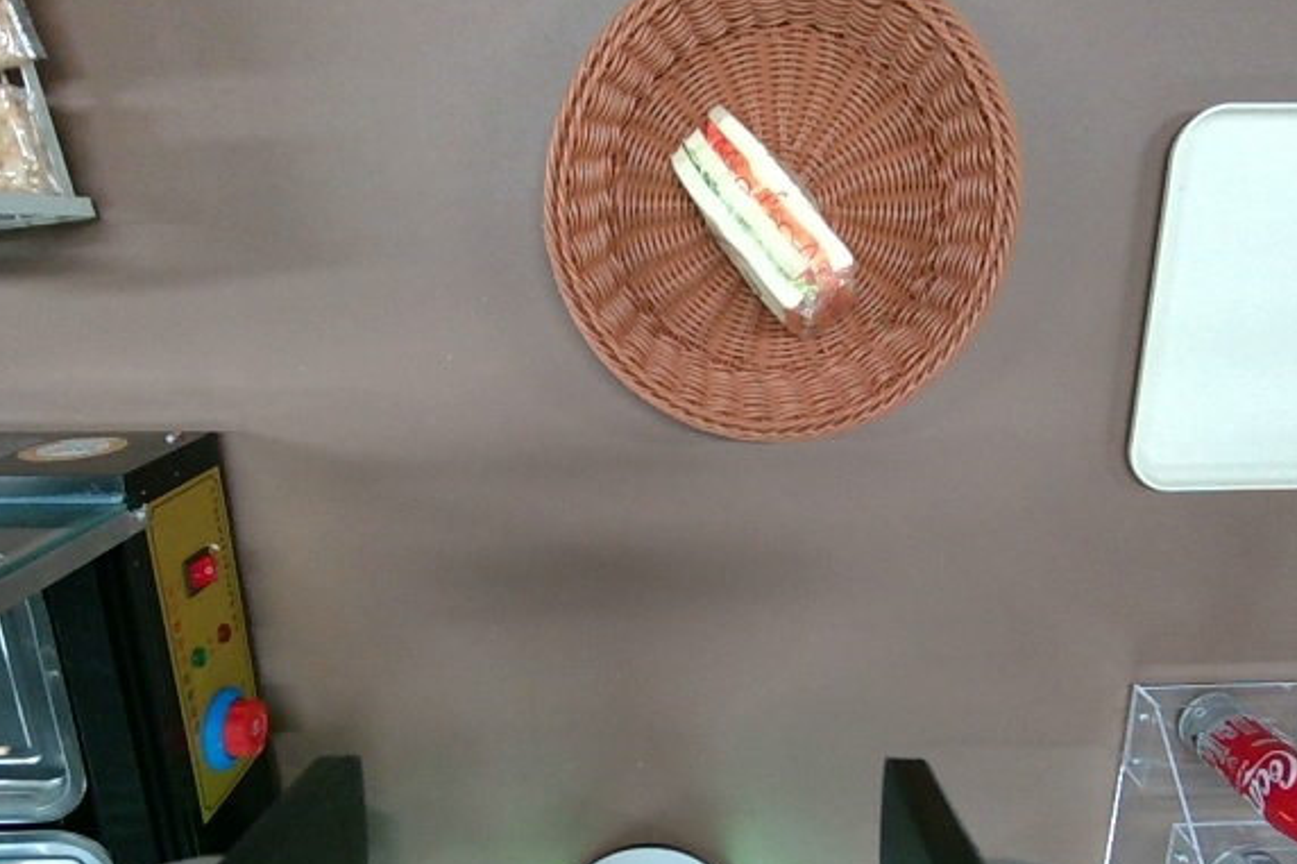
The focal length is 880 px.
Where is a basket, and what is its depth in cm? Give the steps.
Location: (842, 60)
Edge pixels: (547, 190), (1019, 190)
Size in the image = 1019 - 547 = 472 px
Physical size ≈ 29.0 cm
Depth = focal length * physical size / size in the image = 880 * 29.0 / 472 = 54.1 cm
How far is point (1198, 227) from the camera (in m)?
0.60
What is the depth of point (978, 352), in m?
0.63
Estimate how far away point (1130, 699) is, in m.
0.71
